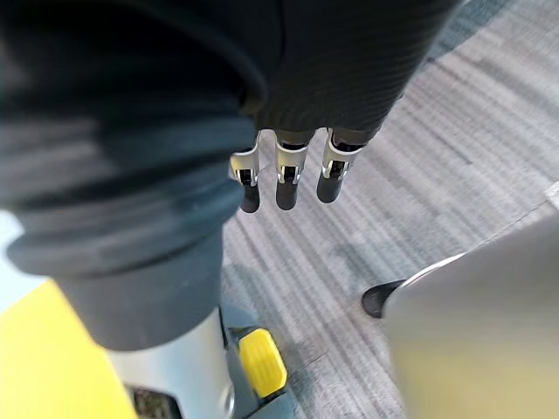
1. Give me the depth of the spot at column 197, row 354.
Around 6.4 cm
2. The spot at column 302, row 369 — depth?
Around 53.8 cm
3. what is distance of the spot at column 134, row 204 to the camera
Around 4.7 cm
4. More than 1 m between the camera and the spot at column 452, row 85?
No
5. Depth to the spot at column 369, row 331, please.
Around 51.5 cm
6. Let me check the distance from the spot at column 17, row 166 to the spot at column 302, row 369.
Around 59.7 cm
